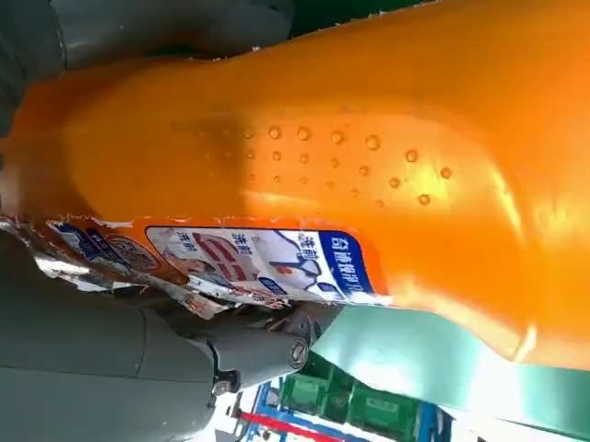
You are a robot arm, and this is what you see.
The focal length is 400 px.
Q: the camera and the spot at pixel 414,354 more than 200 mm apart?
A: yes
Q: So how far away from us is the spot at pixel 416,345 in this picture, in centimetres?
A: The spot at pixel 416,345 sits about 32.4 cm away.
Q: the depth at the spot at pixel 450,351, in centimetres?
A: Roughly 30.9 cm from the viewpoint.
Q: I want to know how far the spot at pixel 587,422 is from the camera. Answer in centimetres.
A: Roughly 38.1 cm from the viewpoint.
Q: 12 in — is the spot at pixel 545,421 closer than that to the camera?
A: no
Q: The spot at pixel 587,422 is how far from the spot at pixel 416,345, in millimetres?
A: Looks like 203 mm.
